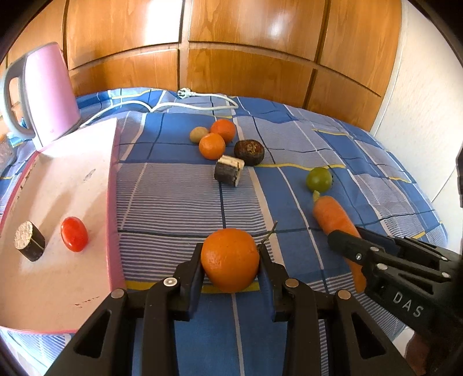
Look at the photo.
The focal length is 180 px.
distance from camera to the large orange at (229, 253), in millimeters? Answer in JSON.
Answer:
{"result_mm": 91}
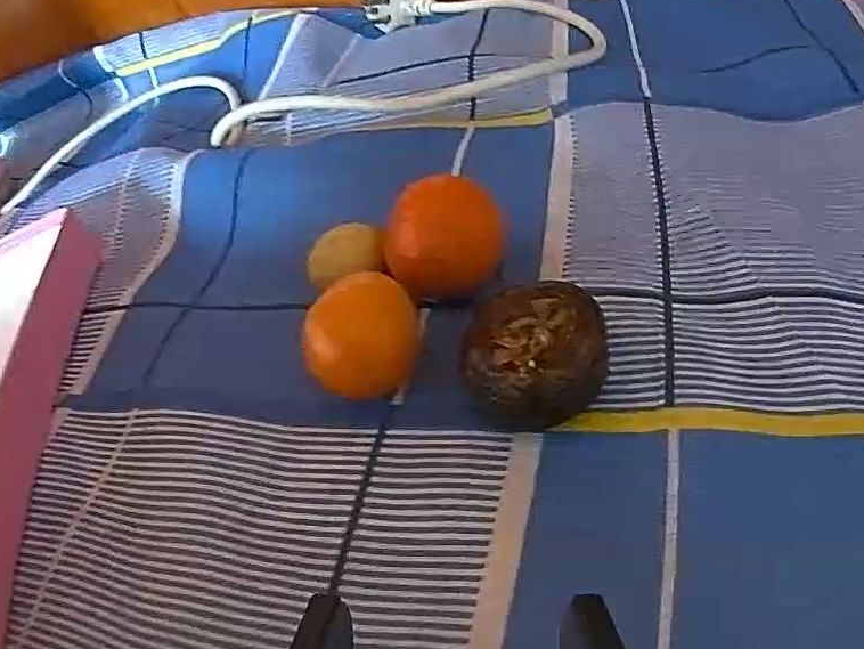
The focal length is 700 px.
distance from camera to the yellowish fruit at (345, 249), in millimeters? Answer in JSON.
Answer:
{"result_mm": 218}
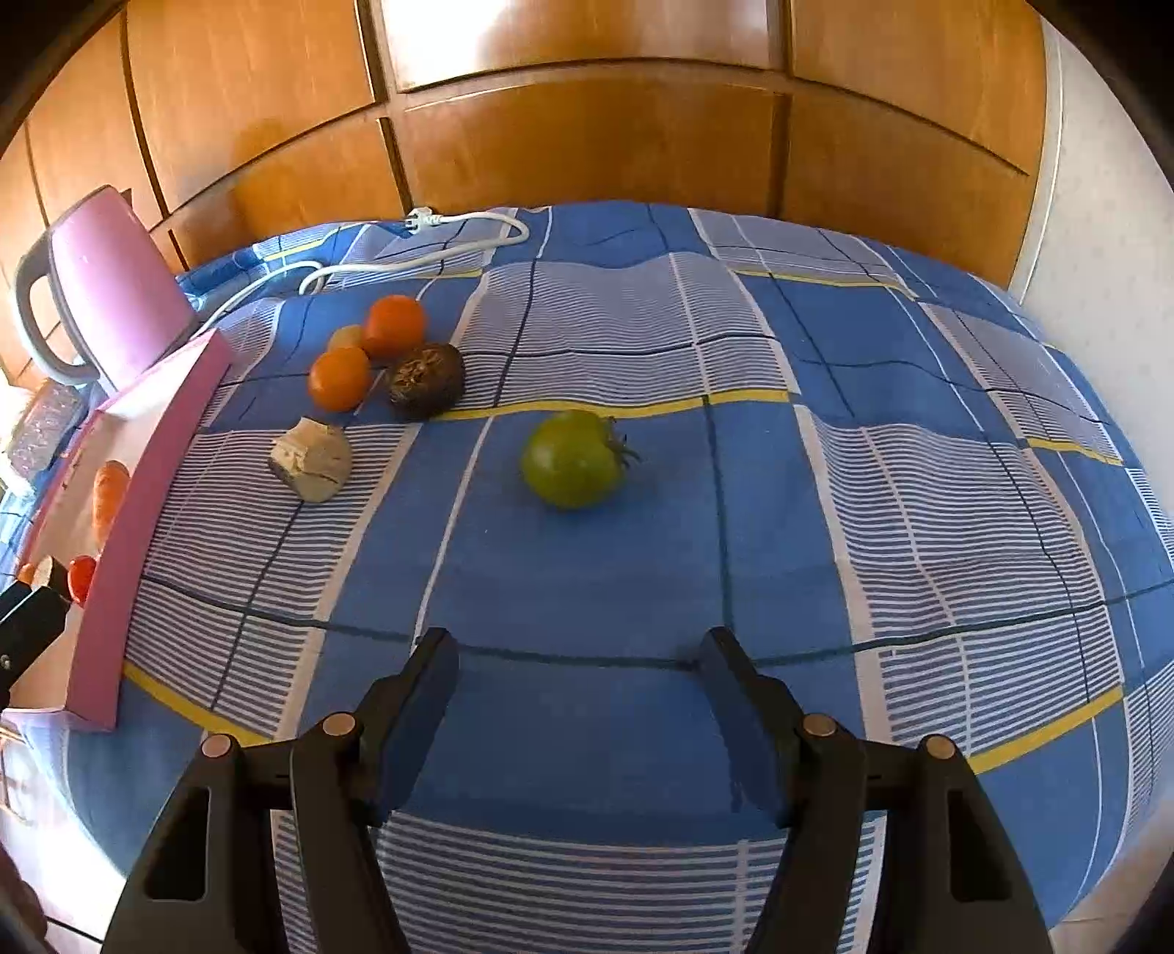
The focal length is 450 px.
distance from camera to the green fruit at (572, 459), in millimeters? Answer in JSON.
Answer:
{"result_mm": 138}
